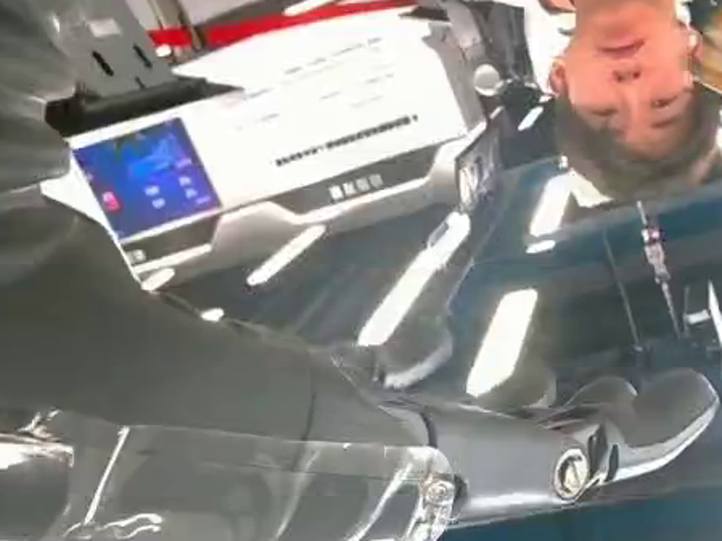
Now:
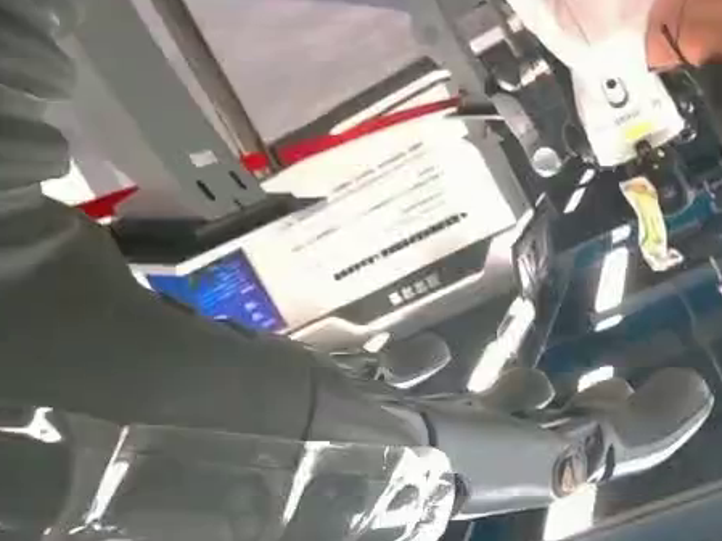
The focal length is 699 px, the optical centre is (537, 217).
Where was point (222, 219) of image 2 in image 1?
[123, 96]
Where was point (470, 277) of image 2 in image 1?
[414, 182]
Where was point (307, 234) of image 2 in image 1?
[251, 114]
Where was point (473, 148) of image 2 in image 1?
[432, 51]
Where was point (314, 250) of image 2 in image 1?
[256, 132]
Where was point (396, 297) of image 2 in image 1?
[337, 191]
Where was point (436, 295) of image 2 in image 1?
[378, 195]
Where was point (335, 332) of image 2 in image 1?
[271, 219]
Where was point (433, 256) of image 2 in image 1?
[379, 155]
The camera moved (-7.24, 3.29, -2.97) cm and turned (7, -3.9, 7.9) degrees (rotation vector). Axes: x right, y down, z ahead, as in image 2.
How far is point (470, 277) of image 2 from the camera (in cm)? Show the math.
Match in image 1: (414, 182)
Lens distortion: small
With the camera's turn undone = (414, 182) rotated by (-7, 3.9, -7.9) degrees = (464, 281)
Disparity in x = 464 - 470 = -6 px, too small to triangulate
Estimated depth: about 698.5 cm
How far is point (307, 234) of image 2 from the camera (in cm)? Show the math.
Match in image 1: (251, 114)
Lens distortion: small
With the camera's turn undone = (251, 114) rotated by (-7, 3.9, -7.9) degrees = (302, 237)
Disparity in x = 302 - 307 = -5 px, too small to triangulate
Estimated depth: about 721.2 cm
